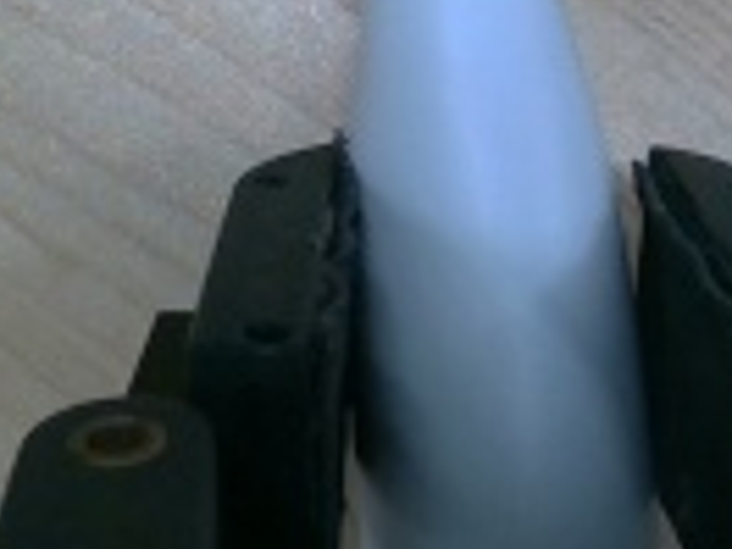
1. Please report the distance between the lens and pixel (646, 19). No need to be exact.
~4 inches
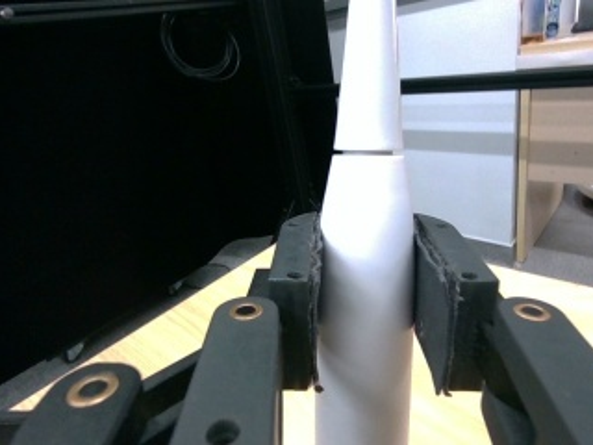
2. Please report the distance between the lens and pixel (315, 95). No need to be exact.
~52 inches
